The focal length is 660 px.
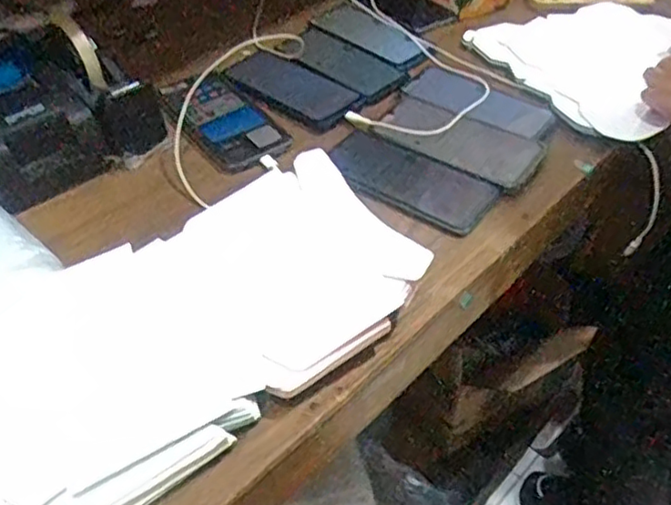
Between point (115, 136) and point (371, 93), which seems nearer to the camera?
point (115, 136)

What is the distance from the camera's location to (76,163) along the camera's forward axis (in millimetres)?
602

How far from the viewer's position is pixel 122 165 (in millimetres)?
627

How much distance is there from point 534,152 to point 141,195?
37.2 cm

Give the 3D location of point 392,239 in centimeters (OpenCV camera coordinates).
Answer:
(4.3, -1.0, 50.1)

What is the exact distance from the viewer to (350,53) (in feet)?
2.506

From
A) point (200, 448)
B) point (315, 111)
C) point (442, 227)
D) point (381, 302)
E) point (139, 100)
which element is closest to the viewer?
point (200, 448)

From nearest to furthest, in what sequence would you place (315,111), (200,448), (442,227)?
(200,448), (442,227), (315,111)

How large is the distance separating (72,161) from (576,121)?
49.1 centimetres

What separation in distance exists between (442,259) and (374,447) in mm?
436

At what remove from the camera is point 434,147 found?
0.639 meters

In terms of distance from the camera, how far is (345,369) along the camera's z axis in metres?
0.465

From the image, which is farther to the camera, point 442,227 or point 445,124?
point 445,124

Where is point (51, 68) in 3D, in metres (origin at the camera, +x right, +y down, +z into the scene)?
(-0.260, -0.168, 0.608)

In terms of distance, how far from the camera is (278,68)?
2.438 feet

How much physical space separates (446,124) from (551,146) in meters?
0.104

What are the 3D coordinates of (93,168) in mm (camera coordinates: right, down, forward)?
(-223, -78, 613)

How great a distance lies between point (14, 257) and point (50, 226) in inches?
2.88

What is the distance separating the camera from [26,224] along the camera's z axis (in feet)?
1.883

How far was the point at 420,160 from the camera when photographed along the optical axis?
630 mm

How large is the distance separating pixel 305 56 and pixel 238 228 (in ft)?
1.008

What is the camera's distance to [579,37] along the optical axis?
31.45 inches
